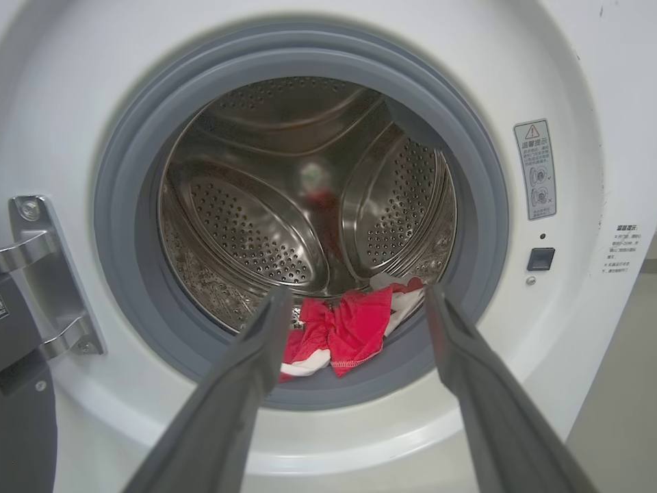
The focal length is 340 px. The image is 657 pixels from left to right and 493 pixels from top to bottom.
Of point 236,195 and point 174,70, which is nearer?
point 174,70

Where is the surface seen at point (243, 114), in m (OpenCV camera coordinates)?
(-0.142, -0.223, 0.588)

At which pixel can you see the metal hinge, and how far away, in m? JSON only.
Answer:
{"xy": [42, 273], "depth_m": 0.265}

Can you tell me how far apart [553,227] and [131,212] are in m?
0.35

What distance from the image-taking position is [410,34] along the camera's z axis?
0.729 ft

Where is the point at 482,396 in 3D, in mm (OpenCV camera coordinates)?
(32, 31, 64)

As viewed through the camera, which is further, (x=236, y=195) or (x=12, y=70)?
(x=236, y=195)

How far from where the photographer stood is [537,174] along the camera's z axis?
262mm

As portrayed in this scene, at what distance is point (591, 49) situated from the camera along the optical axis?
0.21m

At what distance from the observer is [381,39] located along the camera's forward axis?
0.23 m

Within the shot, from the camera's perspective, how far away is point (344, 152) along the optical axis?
60.8 centimetres

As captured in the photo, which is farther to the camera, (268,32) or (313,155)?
(313,155)

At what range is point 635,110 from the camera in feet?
0.74

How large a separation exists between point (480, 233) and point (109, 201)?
0.29m

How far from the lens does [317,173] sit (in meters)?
0.62

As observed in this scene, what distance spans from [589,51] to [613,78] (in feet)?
0.09

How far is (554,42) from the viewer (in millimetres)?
214

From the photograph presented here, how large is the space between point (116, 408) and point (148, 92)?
0.29 metres

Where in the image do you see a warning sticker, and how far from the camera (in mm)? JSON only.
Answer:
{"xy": [534, 170], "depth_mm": 260}
